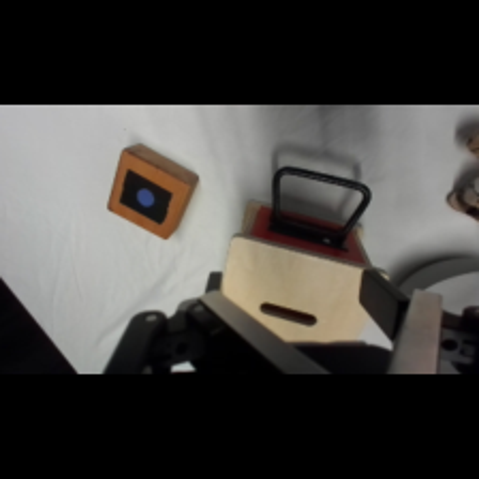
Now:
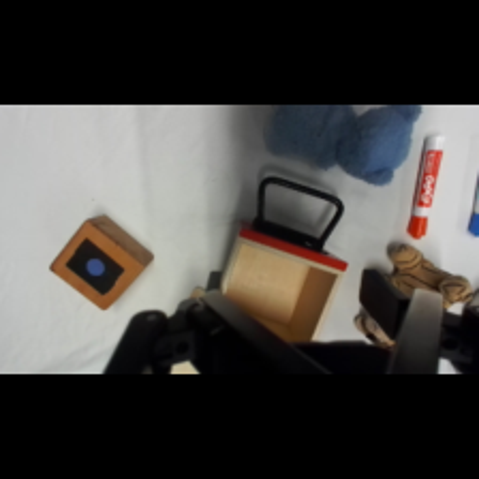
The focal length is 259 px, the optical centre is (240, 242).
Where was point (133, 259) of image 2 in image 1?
[177, 181]
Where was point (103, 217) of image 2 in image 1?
[139, 145]
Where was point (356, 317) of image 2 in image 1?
[450, 197]
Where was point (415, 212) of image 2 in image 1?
out of view
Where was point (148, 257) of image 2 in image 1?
[193, 178]
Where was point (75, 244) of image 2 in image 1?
[121, 178]
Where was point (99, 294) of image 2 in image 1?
[157, 223]
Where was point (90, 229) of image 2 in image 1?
[129, 159]
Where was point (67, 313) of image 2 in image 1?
[138, 251]
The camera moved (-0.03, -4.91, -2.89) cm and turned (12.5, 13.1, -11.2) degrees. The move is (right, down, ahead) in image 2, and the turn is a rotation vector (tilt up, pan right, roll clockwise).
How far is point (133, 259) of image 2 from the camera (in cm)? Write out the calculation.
Same point in image 1: (177, 181)
Lens distortion: small
Corrected for the turn = (177, 181) rotated by (-12.5, -13.1, 11.2) degrees = (122, 218)
Disparity in y = 218 - 259 = -41 px
Pixels from centre = 218 - 242 = -24 px
Depth = (focal length * move down - pixels from centre * move ahead) / disparity = (259 * (-4.91) - (-24) * (-2.89)) / (-41) = (-1271.69 - 69.36) / (-41) = -1341.05 / (-41) = 32.7 cm
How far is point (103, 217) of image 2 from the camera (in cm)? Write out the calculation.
Same point in image 1: (139, 145)
Lens distortion: small
Corrected for the turn = (139, 145) rotated by (-12.5, -13.1, 11.2) degrees = (90, 174)
Disparity in y = 174 - 217 = -43 px
Pixels from centre = 174 - 242 = -68 px
Depth = (focal length * move down - pixels from centre * move ahead) / disparity = (259 * (-4.91) - (-68) * (-2.89)) / (-43) = (-1271.69 - 196.52) / (-43) = -1468.21 / (-43) = 34.1 cm
